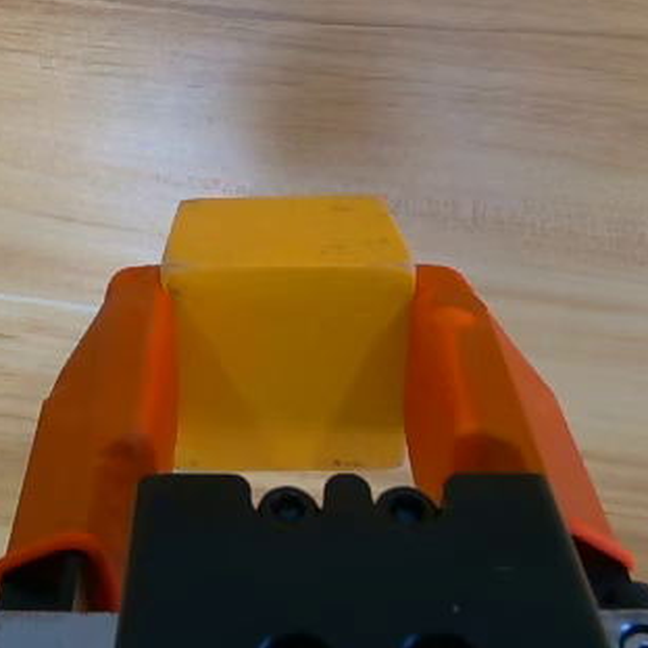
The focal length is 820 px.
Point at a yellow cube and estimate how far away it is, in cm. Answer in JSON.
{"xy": [288, 286], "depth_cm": 13.2}
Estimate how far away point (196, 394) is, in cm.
14.1
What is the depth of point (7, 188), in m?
0.254
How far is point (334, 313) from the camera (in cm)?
13.4
